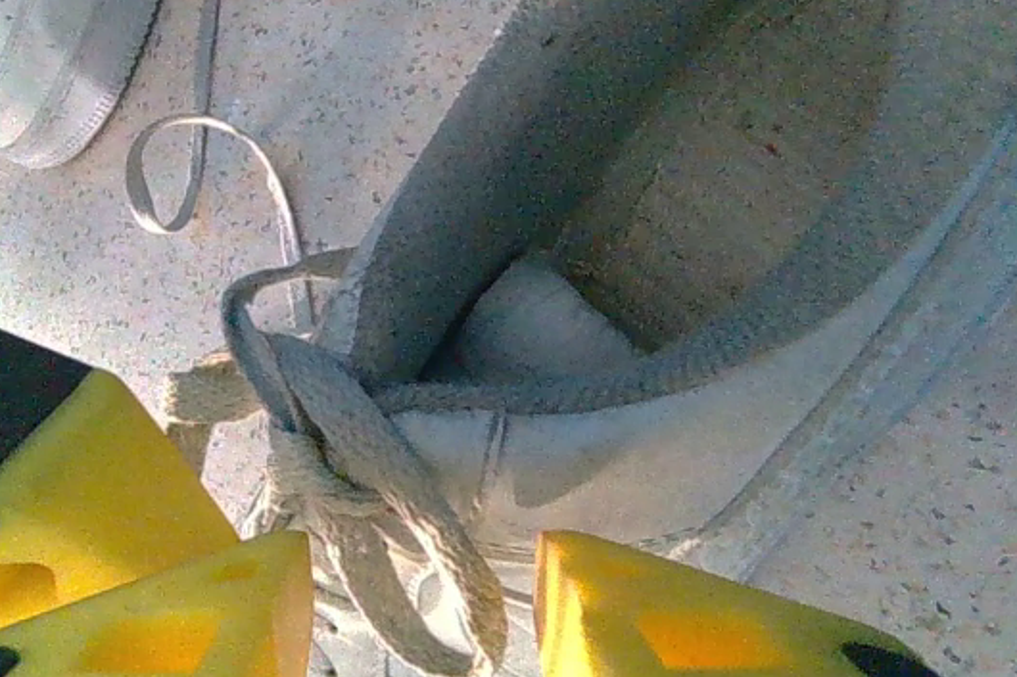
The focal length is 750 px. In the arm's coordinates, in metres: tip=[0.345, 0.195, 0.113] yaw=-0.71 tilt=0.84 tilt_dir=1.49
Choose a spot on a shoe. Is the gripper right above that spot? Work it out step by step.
Shoe: at (730, 146)
Going straight down, the gripper lands at: (448, 561)
Offset right in the picture ≈ 0.027 m
Offset up in the picture ≈ 0.072 m
Picture right, in the arm's axes = (cos(yaw), sin(yaw)) = (cos(-0.71), sin(-0.71)) = (0.758, -0.652)
Picture up, in the arm's axes = (-sin(yaw), cos(yaw)) = (0.652, 0.758)
Move = offset right · picture right + offset up · picture up = 0.027 · (0.758, -0.652) + 0.072 · (0.652, 0.758) = (0.067, 0.037) m
New position = tip + move = (0.345, 0.195) + (0.067, 0.037) = (0.412, 0.232) m
Distance to move = √(0.067² + 0.037²) = 0.077 m
Lined up (within 0.02 m)? 0.077 ≥ 0.02, so no
